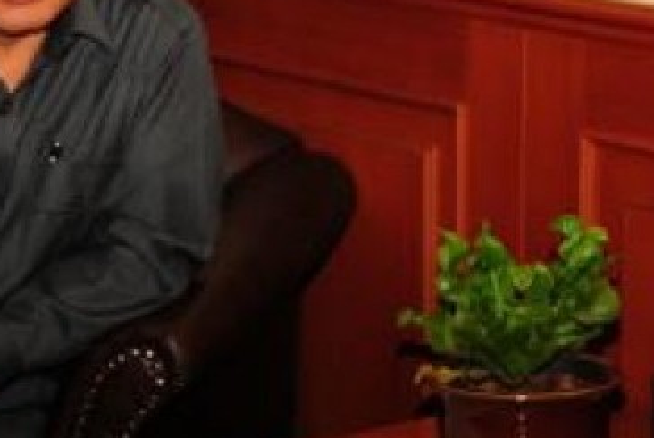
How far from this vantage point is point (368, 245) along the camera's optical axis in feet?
15.8

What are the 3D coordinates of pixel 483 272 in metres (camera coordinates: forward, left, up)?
(3.68, -0.21, -0.07)

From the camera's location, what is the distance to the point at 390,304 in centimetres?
477

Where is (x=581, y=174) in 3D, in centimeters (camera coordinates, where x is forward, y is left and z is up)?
(431, -41, 7)

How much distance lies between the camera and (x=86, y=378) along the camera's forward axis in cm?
400

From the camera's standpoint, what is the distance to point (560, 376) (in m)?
3.75

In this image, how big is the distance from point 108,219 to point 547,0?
78 cm

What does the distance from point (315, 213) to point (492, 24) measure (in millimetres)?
425

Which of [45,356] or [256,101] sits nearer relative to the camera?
[45,356]

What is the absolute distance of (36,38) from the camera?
14.2 ft

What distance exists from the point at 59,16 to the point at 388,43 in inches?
25.1

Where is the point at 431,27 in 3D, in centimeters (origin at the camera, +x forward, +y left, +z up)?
(455, -18, 32)

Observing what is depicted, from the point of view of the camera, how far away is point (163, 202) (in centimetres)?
424

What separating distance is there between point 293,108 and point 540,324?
135 cm

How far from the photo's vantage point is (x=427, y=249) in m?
4.66

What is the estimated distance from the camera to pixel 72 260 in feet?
13.9

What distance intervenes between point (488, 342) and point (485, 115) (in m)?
0.89

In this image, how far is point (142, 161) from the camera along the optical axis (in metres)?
4.25

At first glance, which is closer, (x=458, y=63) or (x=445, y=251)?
(x=445, y=251)

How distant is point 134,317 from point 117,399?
234mm
